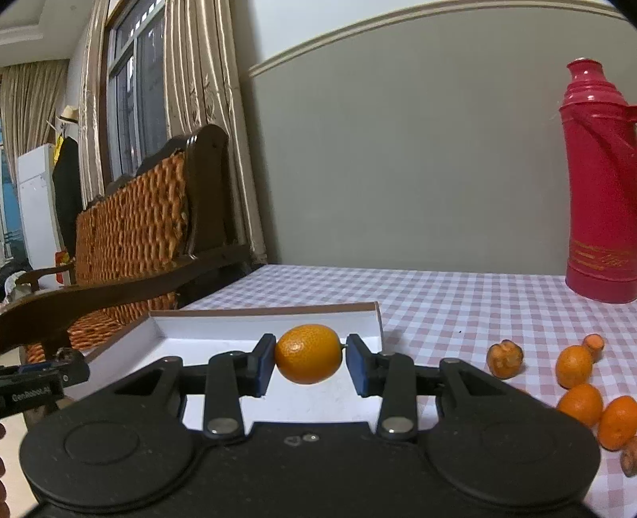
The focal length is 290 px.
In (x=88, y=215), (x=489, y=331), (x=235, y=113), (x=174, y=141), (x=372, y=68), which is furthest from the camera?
(x=88, y=215)

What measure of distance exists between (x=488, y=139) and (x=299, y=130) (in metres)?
0.429

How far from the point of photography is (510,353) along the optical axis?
212 mm

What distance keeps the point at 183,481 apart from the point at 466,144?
588mm

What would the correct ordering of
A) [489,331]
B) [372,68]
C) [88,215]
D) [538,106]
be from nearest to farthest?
[489,331]
[538,106]
[372,68]
[88,215]

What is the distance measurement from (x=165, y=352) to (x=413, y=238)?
494 mm

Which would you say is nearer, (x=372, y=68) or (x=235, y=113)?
(x=372, y=68)

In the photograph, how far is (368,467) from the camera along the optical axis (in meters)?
0.045

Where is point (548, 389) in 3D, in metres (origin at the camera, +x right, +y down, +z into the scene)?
(0.207, 0.105, 0.182)

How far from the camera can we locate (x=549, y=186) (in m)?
0.388

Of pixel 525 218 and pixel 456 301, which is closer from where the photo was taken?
pixel 456 301

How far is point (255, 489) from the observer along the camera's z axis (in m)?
0.039

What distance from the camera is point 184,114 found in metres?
0.751

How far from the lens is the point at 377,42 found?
48.3cm

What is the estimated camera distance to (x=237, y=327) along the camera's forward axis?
1.200 ft

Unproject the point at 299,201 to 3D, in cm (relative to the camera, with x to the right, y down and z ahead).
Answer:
(-3.1, -16.9, 71.8)

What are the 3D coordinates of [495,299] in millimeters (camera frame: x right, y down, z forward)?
(269, 43, 375)

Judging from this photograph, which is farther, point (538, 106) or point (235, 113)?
point (235, 113)

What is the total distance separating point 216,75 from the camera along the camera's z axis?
67.1 cm

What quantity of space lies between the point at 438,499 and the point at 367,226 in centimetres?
61.8

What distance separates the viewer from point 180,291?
0.647 metres

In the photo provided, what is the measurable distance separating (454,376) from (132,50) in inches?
84.81

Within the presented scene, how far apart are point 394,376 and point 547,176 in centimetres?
53.8
